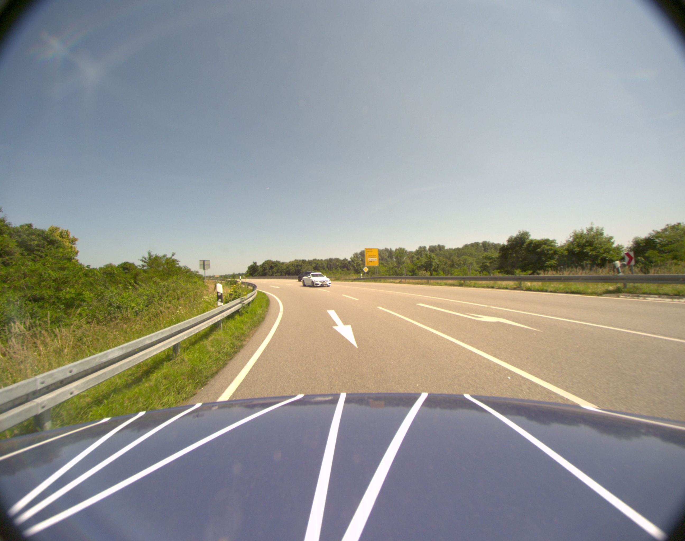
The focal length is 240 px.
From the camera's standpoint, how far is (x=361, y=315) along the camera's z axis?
881 cm

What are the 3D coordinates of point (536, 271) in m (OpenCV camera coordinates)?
(21.82, -0.19, 27.30)

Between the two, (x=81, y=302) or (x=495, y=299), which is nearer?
(x=81, y=302)

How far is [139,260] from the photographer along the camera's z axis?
33828 millimetres

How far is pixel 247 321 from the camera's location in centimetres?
778

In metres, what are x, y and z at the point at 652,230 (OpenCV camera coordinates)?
(28.04, -3.86, 21.89)

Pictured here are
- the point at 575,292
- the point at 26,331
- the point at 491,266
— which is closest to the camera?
the point at 26,331

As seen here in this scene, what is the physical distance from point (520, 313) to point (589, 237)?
88.8 feet

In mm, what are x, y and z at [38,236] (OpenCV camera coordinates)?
(-34049, -4065, 26846)

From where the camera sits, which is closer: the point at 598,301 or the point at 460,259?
the point at 598,301

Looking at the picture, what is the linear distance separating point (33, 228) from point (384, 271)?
4568 centimetres

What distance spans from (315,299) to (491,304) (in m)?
8.99

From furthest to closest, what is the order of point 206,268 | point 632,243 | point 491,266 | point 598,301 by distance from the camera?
1. point 206,268
2. point 491,266
3. point 632,243
4. point 598,301

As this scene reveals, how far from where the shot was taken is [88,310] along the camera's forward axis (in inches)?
315

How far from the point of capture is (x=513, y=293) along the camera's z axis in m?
12.6

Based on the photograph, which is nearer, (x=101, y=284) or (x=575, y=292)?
(x=101, y=284)

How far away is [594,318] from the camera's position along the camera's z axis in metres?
6.45

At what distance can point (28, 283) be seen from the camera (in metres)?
6.23

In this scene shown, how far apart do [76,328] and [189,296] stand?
464cm

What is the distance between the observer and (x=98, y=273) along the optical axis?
779 centimetres

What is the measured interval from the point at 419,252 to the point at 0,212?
54.6 metres

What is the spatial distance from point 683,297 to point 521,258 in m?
29.5

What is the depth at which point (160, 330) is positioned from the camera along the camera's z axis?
707 cm
